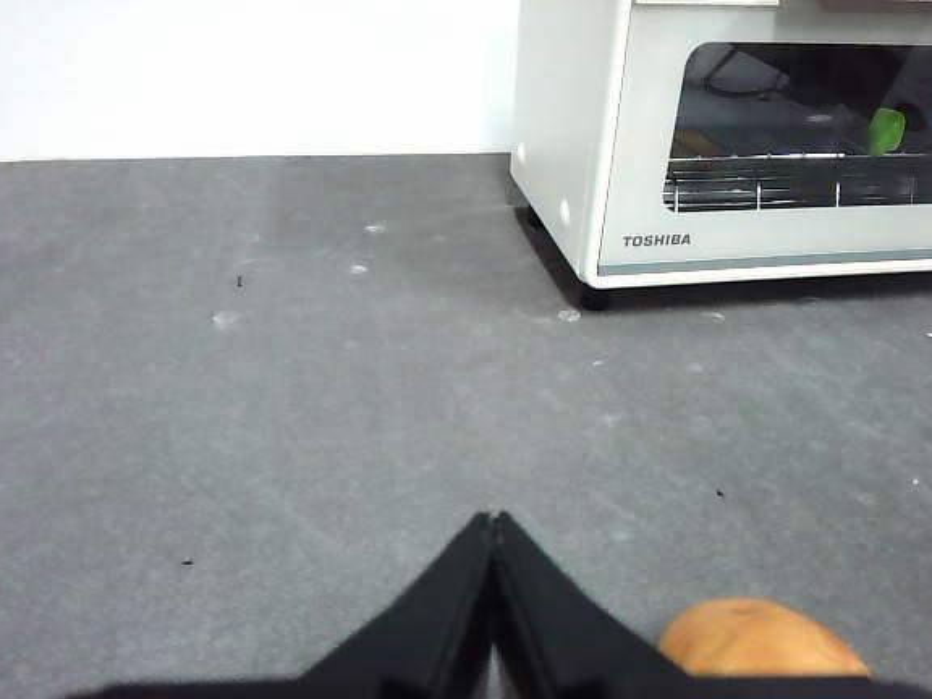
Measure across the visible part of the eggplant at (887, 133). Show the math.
Physical span ≈ 2.4 cm
Edge pixels: (887, 109), (887, 152)
Span in pixels = 152 − 109 = 43 px
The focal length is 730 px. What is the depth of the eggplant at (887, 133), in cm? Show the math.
Distance = focal length × physical span ÷ span in pixels = 730 × 2.4 ÷ 43 = 40.7 cm
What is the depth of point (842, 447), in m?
0.35
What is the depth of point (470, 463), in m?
0.34
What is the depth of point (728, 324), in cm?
45.4
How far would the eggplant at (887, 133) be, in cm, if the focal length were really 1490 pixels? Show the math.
Distance = focal length × physical span ÷ span in pixels = 1490 × 2.4 ÷ 43 = 83.2 cm
